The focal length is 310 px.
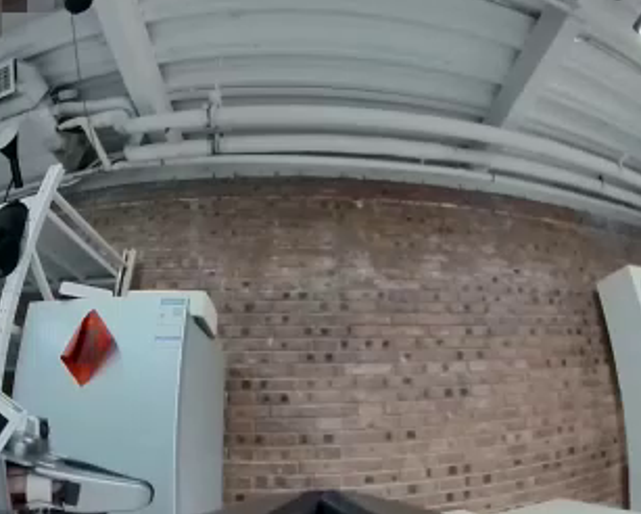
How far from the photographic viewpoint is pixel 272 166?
180.3cm

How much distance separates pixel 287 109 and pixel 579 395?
207.7 centimetres

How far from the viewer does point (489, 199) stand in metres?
1.90

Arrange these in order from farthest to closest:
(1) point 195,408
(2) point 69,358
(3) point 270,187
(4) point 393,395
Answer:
(3) point 270,187 > (4) point 393,395 > (1) point 195,408 > (2) point 69,358

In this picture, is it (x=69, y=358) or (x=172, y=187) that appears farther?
(x=172, y=187)

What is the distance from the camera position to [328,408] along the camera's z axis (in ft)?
3.93

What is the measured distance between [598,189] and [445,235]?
1206 millimetres

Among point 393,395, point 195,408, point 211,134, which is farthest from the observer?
point 211,134

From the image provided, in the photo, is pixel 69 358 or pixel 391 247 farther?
pixel 391 247

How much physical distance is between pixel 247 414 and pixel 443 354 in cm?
93.1

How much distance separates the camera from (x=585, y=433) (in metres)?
1.18

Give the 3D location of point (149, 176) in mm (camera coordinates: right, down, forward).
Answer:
(-1000, -509, 1782)

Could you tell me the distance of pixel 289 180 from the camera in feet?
5.95

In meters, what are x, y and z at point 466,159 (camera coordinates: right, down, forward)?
(0.790, -0.561, 1.672)

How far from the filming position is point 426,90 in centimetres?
177.9

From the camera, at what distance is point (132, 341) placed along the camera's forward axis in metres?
0.70

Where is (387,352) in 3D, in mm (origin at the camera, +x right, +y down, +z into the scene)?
(302, 419, 1341)

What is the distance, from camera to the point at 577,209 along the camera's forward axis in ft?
6.52

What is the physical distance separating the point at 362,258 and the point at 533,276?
1.03 meters

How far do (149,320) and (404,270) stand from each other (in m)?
1.19

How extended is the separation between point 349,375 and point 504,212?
1.43 metres

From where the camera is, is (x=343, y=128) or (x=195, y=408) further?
(x=343, y=128)

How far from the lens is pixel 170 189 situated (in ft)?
5.73
